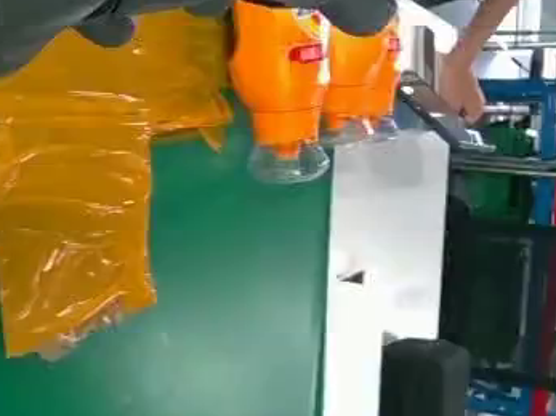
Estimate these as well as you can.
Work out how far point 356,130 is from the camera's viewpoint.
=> I'd say 60.0 centimeters.
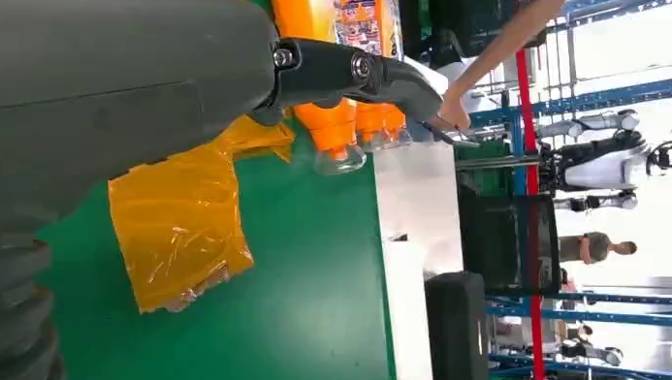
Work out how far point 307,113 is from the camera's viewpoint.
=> I'd say 44.9 centimeters.
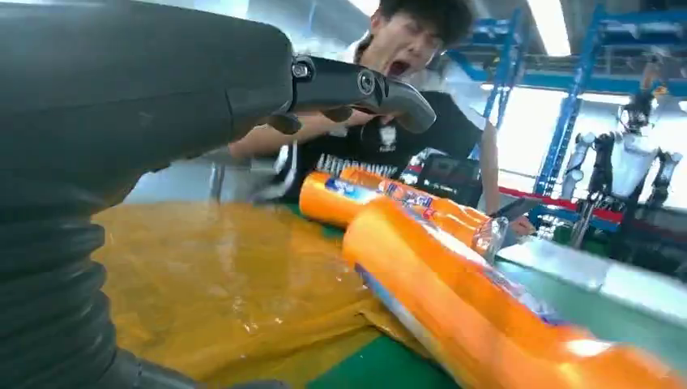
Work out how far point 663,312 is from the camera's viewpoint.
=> I'd say 46.5 centimeters.
